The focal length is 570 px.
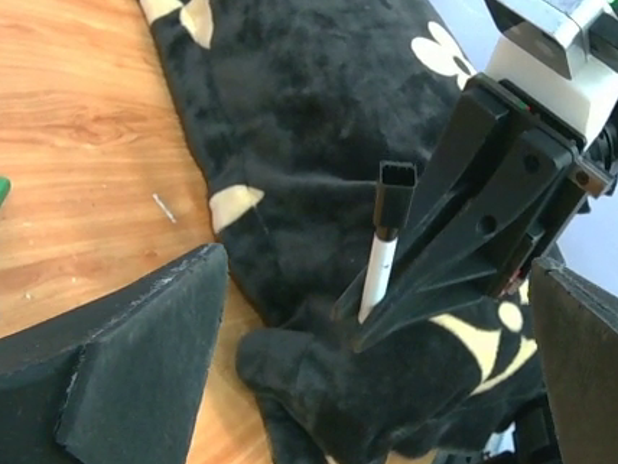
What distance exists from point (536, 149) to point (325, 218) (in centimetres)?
21.0

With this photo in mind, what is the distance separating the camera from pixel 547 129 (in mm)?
226

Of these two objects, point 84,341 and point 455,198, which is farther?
point 455,198

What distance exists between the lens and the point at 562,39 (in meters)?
0.191

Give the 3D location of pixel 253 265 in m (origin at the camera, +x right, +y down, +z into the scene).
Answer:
(-0.040, 0.024, 0.428)

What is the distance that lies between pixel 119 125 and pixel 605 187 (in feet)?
1.165

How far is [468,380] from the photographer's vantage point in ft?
1.171

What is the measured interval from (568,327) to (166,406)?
0.083m

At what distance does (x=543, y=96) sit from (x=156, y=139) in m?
0.329

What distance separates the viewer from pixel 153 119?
0.484 meters

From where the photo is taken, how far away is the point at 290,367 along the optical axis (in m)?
0.360

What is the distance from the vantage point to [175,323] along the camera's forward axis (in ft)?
0.397

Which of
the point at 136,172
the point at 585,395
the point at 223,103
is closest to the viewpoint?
the point at 585,395

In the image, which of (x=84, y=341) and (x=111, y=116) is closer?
(x=84, y=341)

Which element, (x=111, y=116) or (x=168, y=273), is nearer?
(x=168, y=273)

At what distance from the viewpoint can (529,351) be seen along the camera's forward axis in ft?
1.295

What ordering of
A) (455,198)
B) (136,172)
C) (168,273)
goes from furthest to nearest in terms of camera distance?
(136,172), (455,198), (168,273)

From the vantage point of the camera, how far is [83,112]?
1.394 feet

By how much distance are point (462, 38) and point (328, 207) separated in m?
0.444

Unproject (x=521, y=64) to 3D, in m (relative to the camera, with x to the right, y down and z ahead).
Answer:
(0.094, -0.074, 0.236)

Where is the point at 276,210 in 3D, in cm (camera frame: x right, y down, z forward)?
(-2.4, -1.7, 43.4)

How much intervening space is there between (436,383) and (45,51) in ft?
1.188

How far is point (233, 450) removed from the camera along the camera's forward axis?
36.3cm
